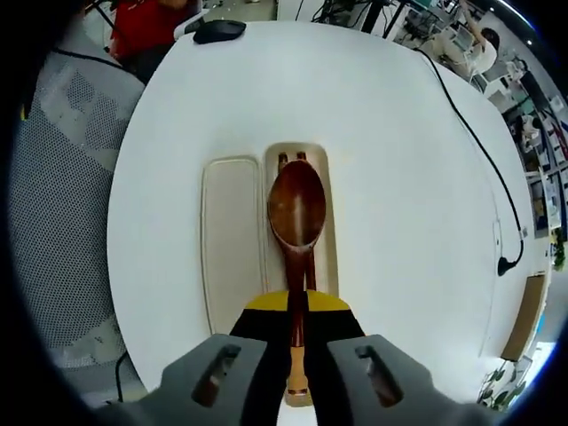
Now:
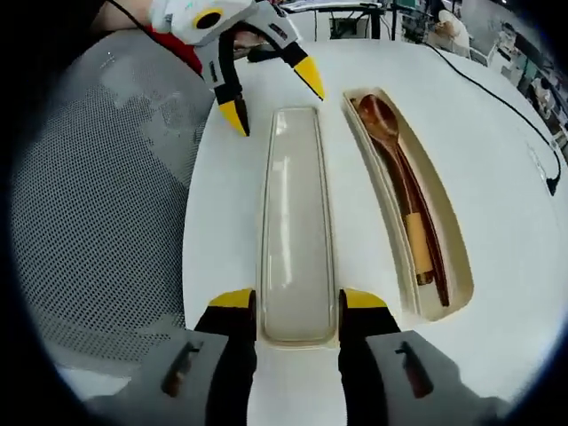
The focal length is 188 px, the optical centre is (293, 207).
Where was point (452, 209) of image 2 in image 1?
hidden
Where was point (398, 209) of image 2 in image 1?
hidden
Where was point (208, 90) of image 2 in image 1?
[132, 87]
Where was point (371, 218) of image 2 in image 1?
hidden
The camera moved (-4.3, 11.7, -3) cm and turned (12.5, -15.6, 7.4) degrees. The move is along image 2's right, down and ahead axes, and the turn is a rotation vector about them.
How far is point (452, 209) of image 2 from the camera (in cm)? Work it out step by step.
Match in image 1: hidden, so can't triangulate
Depth ≈ 10.5 cm
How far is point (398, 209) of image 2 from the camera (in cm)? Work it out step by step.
Match in image 1: hidden, so can't triangulate
Depth ≈ 13.1 cm
